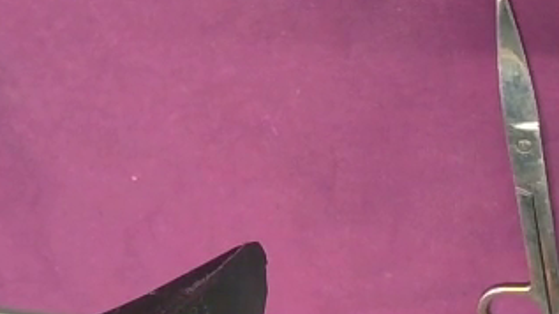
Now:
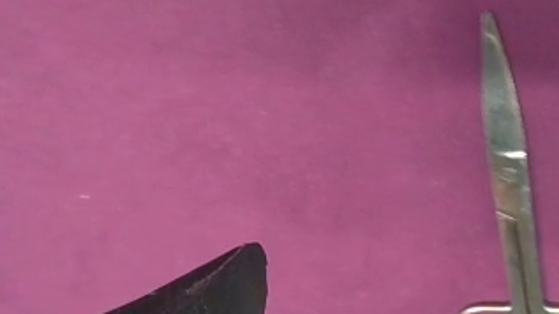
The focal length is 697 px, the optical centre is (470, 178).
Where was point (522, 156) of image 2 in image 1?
[536, 128]
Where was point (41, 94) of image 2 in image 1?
[100, 77]
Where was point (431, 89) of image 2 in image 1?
[450, 63]
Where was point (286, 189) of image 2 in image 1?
[318, 167]
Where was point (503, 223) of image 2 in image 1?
[521, 198]
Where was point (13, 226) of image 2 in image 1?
[69, 210]
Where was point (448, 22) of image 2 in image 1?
out of view
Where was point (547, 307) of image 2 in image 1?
out of view
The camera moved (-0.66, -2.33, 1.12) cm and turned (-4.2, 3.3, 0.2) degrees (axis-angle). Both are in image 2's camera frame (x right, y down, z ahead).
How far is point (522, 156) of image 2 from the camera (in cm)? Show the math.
Match in image 1: (536, 128)
Lens distortion: small
Without the rotation = (536, 128) rotated by (4.2, -3.3, -0.2) degrees = (496, 76)
Parallax in y = 76 - 156 = -80 px
Pixels from centre = 76 - 178 = -102 px
Depth = (focal length × move down - pixels from centre × move ahead) / parallax = (697 × (-2.33) - (-102) × 1.12) / (-80) = (-1624.01 - (-114.24)) / (-80) = -1509.77 / (-80) = 18.9 cm
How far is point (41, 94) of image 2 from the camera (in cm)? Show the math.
Match in image 1: (100, 77)
Lens distortion: too large to triangulate
Estimated depth ≈ 20.0 cm
